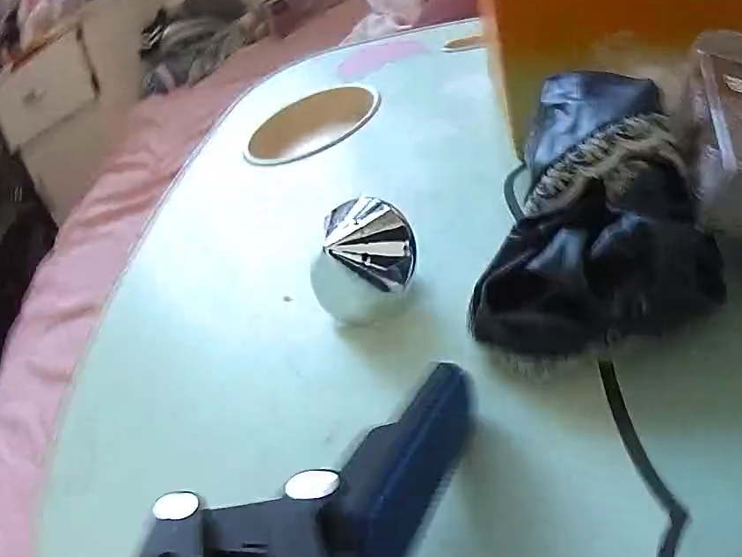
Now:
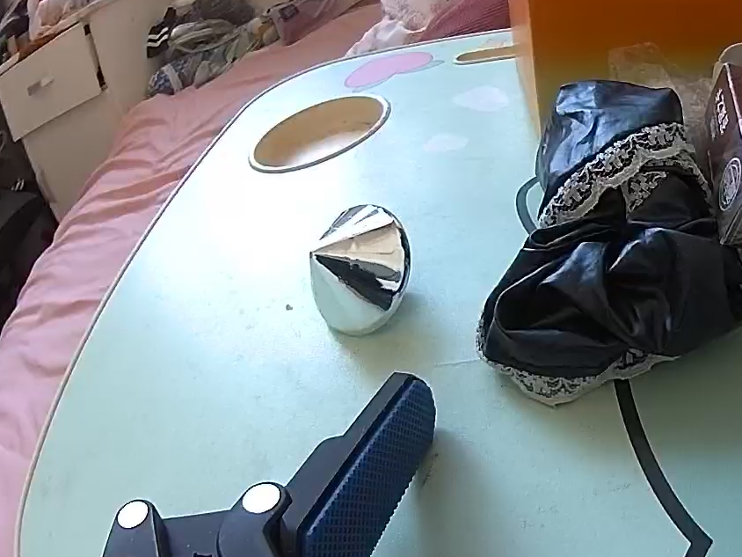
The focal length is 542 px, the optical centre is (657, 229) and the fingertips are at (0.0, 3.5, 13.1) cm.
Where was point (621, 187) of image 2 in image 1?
[602, 177]
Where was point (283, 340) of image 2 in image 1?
[282, 331]
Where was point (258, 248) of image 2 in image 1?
[256, 242]
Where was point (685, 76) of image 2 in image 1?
[665, 61]
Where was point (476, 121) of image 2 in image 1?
[467, 108]
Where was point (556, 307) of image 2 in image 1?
[540, 292]
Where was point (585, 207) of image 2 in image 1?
[568, 196]
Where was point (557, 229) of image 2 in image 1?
[542, 216]
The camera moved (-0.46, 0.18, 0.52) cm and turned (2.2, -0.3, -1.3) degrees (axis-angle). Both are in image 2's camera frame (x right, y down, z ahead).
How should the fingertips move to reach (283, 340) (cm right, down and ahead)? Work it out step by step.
Same point in image 1: (282, 331)
Lens distortion: too large to triangulate
Depth by eye ≈ 12.3 cm
Right of the camera ≈ -10.5 cm
Down from the camera ≈ 3.1 cm
Offset = (right, down, depth) - fingertips = (-10.5, 3.1, 12.3) - (0.0, 3.5, 13.1) = (-10.5, -0.4, -0.8) cm
Between the fingers? no
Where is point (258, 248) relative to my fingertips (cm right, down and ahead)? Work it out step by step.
Same point in image 1: (256, 242)
Lens distortion: too large to triangulate
Depth by eye ≈ 15.4 cm
Right of the camera ≈ -14.2 cm
Down from the camera ≈ 0.7 cm
Offset = (right, down, depth) - fingertips = (-14.2, 0.7, 15.4) - (0.0, 3.5, 13.1) = (-14.2, -2.8, 2.3) cm
Between the fingers? no
